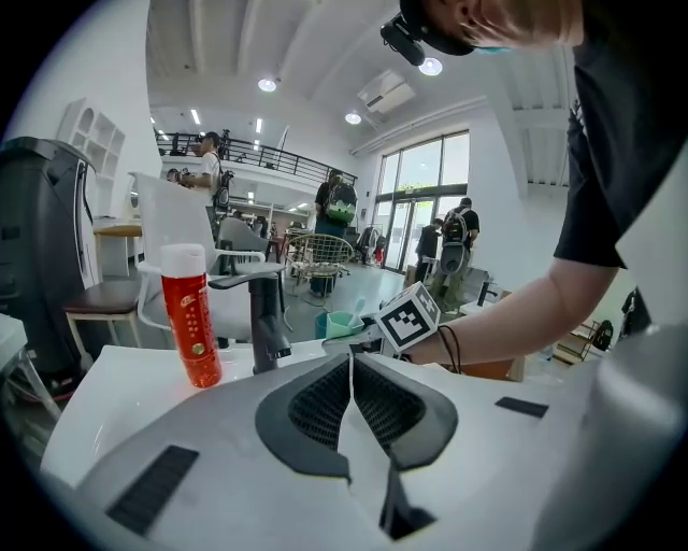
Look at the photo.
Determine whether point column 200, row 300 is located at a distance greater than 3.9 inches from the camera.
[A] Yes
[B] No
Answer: [A]
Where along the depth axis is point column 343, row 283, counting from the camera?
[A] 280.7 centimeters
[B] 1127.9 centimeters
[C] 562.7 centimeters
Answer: [A]
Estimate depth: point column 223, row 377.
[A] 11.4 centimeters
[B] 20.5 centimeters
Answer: [B]
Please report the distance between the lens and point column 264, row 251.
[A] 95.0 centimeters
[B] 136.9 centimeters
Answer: [B]
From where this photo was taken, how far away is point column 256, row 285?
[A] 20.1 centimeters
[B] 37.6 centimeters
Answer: [A]
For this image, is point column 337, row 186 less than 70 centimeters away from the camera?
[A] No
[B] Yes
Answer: [A]
